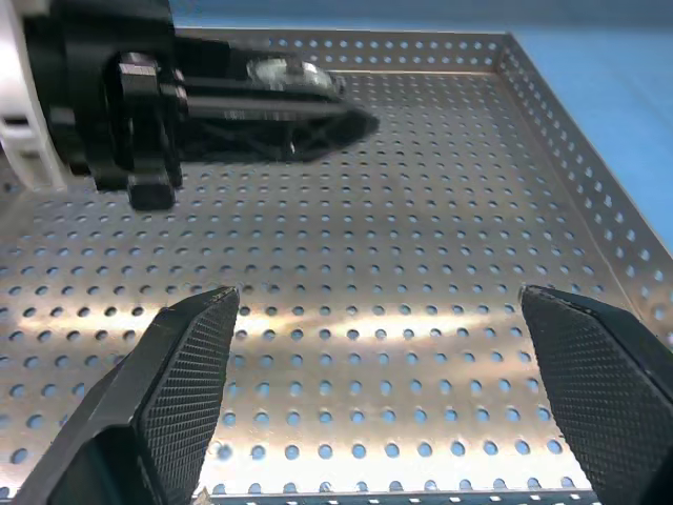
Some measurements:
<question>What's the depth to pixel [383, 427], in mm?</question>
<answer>About 204 mm</answer>
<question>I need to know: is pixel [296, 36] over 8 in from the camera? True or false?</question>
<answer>True</answer>
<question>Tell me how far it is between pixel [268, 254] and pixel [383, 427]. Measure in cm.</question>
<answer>About 13.1 cm</answer>
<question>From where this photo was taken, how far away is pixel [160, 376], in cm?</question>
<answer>About 6.6 cm</answer>
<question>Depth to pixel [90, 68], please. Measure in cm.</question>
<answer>About 11.0 cm</answer>
